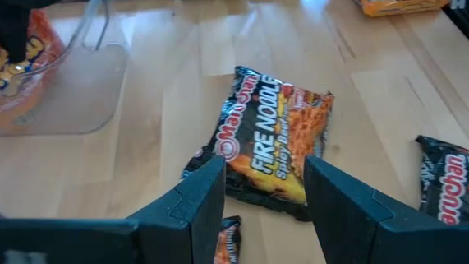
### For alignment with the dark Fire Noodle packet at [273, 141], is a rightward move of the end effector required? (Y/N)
Y.

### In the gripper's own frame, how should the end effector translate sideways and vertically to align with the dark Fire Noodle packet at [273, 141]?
Right: 0.021 meters; down: 0.047 meters.

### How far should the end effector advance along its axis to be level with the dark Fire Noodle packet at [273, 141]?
0.123 meters.

